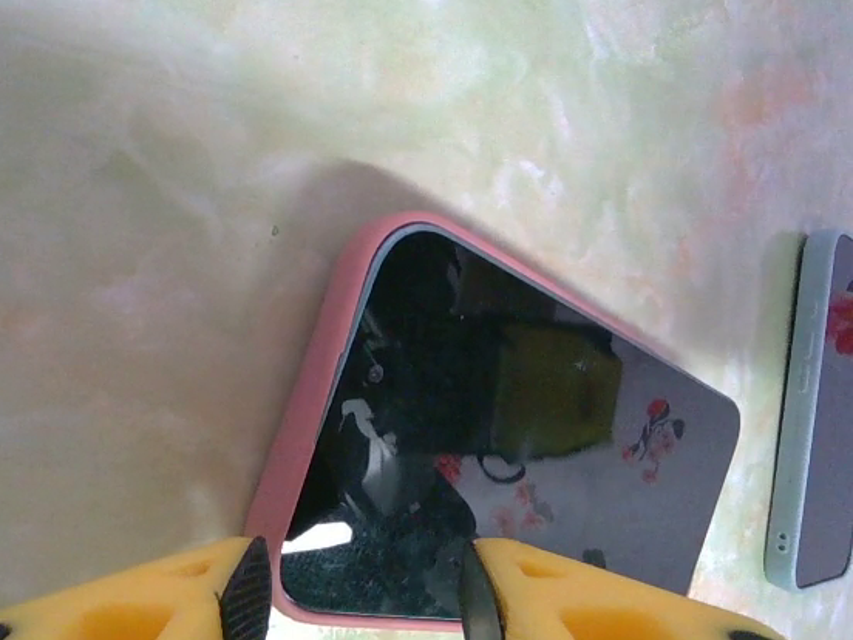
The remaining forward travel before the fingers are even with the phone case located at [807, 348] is 14.4 cm.
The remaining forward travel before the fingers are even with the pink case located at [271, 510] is 0.5 cm.
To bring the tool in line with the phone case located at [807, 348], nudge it right.
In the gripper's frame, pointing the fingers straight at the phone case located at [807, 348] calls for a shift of 17.6 cm to the right and 4.8 cm down.
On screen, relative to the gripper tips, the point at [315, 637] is lower.
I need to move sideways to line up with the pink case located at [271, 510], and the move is 1.6 cm to the left.
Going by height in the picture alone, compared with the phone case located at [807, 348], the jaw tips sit lower.
